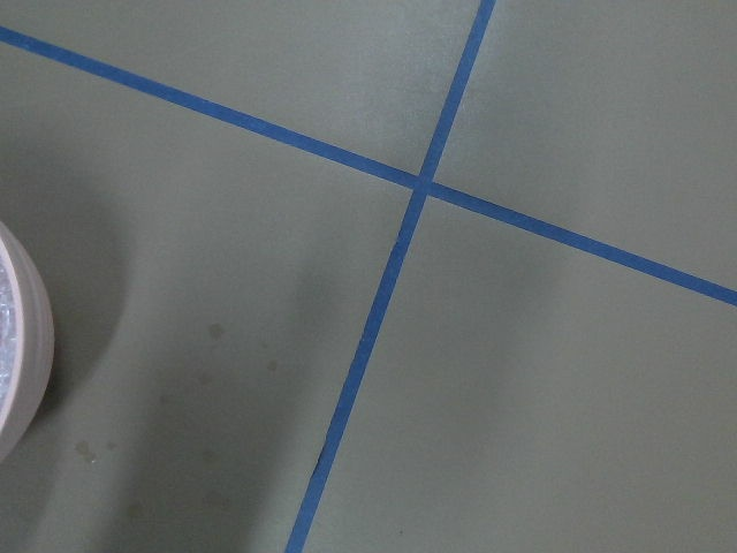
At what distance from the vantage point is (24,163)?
353 millimetres

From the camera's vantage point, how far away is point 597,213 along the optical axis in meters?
0.38

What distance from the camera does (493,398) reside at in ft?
1.16

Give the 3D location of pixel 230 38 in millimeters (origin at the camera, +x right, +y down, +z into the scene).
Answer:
(-98, -166, 375)

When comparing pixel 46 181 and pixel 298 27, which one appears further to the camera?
pixel 298 27

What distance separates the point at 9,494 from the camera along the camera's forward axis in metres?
0.33

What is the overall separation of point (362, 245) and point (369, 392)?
98mm

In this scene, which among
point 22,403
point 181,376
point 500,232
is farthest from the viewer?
point 500,232

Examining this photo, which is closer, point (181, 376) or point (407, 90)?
point (181, 376)

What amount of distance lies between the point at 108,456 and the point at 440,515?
0.697ft

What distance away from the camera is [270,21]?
378 mm

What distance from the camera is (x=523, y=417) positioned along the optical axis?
1.162ft

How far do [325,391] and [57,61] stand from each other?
0.951ft

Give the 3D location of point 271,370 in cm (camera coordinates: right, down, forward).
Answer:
(-6.4, 6.2, 34.7)

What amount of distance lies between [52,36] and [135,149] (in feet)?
0.33

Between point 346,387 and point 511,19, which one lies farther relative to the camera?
point 511,19

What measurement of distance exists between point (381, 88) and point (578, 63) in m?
0.15

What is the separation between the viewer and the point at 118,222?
0.35 metres

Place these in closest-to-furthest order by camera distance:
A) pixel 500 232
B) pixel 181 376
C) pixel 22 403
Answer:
pixel 22 403
pixel 181 376
pixel 500 232

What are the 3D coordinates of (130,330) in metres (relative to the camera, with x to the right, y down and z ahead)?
(-0.154, 0.036, 0.344)

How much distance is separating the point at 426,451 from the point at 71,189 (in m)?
0.29

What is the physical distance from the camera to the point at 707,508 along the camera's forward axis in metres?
0.35

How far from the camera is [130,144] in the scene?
36.0cm
